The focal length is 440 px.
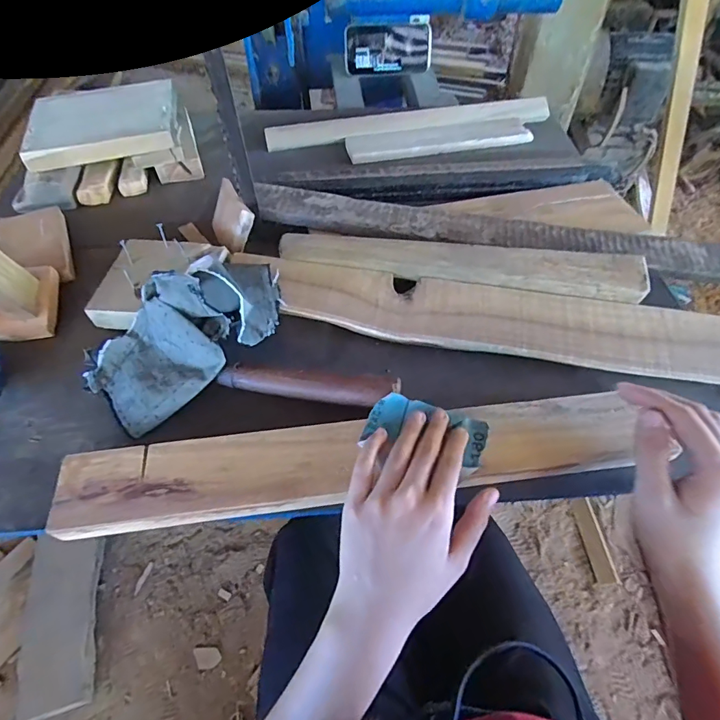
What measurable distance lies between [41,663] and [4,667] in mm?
83

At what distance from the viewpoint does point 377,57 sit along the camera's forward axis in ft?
2.595

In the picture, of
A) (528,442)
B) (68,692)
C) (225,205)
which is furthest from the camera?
(68,692)

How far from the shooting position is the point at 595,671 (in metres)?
0.920

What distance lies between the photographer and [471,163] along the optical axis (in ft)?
1.907

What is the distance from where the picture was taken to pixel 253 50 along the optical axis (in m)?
0.848

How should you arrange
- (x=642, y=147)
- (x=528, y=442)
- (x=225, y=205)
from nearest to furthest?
(x=528, y=442)
(x=225, y=205)
(x=642, y=147)

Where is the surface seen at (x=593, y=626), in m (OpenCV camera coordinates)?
(0.507, 0.580, 0.962)

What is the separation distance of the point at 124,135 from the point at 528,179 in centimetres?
51.0

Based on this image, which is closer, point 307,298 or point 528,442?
point 528,442

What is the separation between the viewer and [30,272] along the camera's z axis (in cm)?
43.2

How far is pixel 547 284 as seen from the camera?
17.18 inches

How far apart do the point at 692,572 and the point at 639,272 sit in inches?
10.76

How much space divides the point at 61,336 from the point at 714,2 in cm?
204.5

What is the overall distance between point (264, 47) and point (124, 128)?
0.444m

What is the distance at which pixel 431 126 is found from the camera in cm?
65.5

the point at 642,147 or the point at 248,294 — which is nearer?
the point at 248,294

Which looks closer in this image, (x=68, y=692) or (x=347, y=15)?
(x=347, y=15)

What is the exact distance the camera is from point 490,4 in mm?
348

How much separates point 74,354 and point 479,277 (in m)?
0.401

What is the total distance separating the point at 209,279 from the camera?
370mm

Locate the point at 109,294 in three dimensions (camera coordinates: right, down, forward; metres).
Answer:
(-0.249, -0.066, 0.441)

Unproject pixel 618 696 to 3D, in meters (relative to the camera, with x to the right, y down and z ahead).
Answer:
(0.519, 0.676, 0.888)
